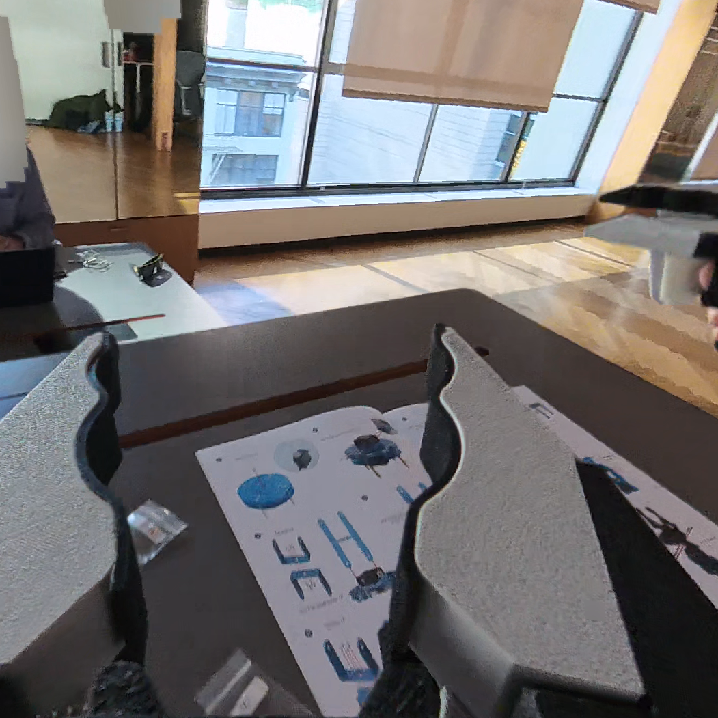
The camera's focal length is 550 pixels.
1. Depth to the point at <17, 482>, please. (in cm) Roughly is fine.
The distance between the lens and the point at <17, 482> is 8 centimetres.
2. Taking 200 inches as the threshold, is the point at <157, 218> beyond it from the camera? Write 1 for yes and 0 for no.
0
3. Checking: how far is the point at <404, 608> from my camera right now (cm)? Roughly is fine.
The camera sees the point at <404, 608> at a depth of 8 centimetres.
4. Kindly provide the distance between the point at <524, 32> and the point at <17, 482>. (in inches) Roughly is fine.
The estimated distance from the point at <17, 482> to the point at <524, 32> is 213 inches.
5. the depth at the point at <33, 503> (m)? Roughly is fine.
From the viewpoint of this photo, the point at <33, 503> is 0.08 metres away.
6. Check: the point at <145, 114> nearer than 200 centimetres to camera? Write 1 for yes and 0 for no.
0
